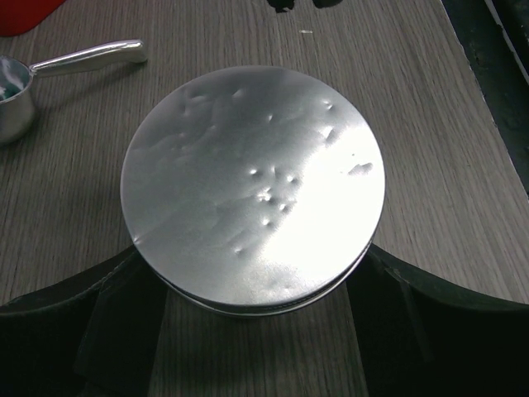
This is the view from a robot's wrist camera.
How far apart sideways are the gripper tips and the metal scoop at column 17, row 107, and in what direction? Report lengths in meters. Just the number. Count right as positive.

-0.125

I want to know the distance between the gripper fingertips and the lid at column 252, row 177. Report lengths in meters. Just the number.

0.057

How far past the fingertips, in the pointing direction, is the metal scoop at column 17, row 107? Report lengths in meters. Just the number.

0.064

